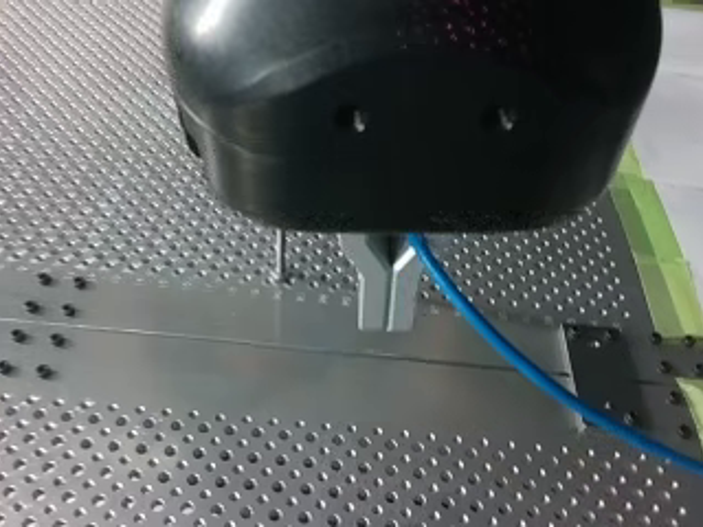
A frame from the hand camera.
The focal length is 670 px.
The distance between the lens and the green tape seen at [671, 286] is 630 mm.
The range from the camera to the surface at [411, 475] is 479 mm.
The photo places the surface at [97, 332] at a depth of 536 mm.
The surface at [491, 247] has a depth from the camera of 646 mm.
